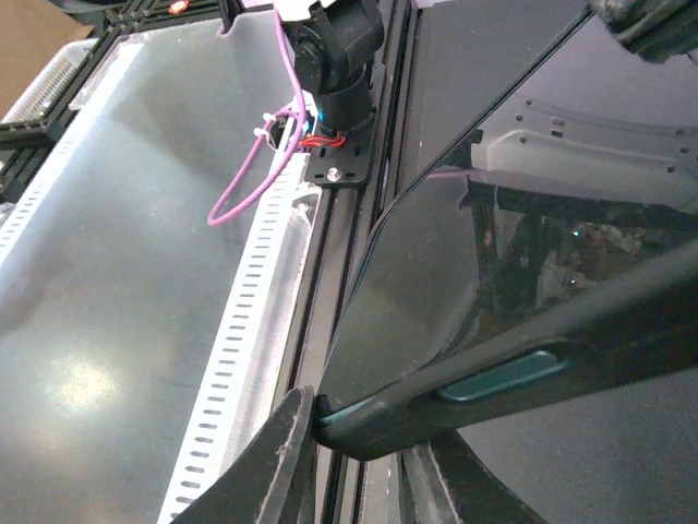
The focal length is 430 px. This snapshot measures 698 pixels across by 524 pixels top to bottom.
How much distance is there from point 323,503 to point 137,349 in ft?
0.759

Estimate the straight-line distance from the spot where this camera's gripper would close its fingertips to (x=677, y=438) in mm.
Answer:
290

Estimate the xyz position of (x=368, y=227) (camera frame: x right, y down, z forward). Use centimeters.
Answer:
(2.3, -3.5, 42.1)

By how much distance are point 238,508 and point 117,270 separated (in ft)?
1.596

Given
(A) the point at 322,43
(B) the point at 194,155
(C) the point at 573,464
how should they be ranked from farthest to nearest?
(B) the point at 194,155 → (A) the point at 322,43 → (C) the point at 573,464

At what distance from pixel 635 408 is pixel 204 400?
1.080ft

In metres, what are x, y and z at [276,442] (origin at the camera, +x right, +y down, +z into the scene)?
(-0.011, 0.028, 0.068)

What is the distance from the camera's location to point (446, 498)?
58 mm

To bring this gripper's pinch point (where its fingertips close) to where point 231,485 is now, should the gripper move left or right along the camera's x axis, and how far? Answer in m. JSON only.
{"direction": "left", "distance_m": 0.018}

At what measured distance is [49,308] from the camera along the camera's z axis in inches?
18.45

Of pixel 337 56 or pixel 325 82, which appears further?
pixel 325 82

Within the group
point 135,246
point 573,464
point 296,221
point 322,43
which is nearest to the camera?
point 573,464

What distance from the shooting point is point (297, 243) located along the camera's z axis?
43.1 centimetres

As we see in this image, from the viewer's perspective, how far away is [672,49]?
60 mm

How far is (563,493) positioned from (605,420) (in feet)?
0.190

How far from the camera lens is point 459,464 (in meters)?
0.061

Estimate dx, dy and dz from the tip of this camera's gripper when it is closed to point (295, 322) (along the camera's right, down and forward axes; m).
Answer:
(-0.047, 0.020, 0.289)

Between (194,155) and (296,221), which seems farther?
(194,155)

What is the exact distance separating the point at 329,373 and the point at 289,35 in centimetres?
38.7

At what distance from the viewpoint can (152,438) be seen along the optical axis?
0.359 m

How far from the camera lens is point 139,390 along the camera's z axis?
386 millimetres

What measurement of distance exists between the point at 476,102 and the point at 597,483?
0.388 m

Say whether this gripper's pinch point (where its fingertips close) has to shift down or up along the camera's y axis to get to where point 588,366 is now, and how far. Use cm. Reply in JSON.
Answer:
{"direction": "up", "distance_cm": 2.2}

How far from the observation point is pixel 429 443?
0.231 feet

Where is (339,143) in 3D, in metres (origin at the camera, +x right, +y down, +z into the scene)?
(-0.005, -0.132, 0.472)

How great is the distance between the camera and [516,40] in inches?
20.65

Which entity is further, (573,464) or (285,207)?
(285,207)
